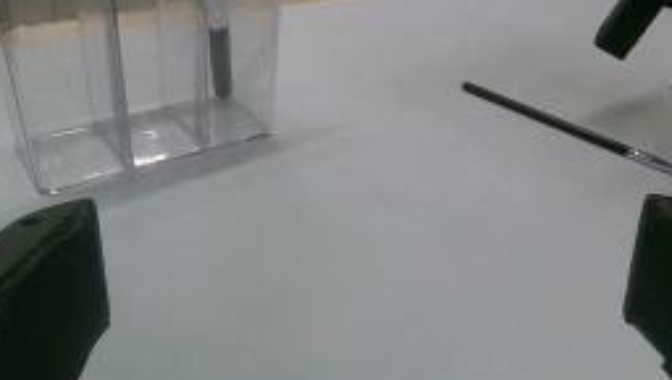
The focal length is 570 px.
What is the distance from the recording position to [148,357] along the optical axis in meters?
0.19

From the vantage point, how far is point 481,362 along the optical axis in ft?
0.68

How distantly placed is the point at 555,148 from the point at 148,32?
0.782ft

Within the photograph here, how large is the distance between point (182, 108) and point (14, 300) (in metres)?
0.22

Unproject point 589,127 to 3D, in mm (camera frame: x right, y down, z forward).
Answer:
(161, -40, 370)

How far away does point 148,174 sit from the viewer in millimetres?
279

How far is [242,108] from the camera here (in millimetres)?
299

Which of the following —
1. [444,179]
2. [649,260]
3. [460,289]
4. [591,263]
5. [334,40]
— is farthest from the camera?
[334,40]

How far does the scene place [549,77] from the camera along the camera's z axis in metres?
0.43

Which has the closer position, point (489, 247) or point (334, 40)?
point (489, 247)

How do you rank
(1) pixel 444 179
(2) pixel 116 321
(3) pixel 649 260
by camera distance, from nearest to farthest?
1. (3) pixel 649 260
2. (2) pixel 116 321
3. (1) pixel 444 179

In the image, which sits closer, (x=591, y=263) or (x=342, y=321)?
(x=342, y=321)

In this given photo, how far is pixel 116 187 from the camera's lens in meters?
0.27

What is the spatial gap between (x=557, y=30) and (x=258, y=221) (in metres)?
0.39

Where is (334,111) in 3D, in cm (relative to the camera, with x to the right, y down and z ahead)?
(-0.1, -4.9, 35.4)

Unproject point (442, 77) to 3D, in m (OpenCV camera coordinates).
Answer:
(0.076, -0.081, 0.412)

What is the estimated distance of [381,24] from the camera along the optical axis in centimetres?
49.1

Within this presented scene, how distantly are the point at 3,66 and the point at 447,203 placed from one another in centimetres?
20.8

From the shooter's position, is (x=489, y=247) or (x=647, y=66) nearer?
(x=489, y=247)

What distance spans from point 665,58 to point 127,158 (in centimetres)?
44.3

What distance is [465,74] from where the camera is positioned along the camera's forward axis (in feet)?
1.38

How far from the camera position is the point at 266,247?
0.24 m

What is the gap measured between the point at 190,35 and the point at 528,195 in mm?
187
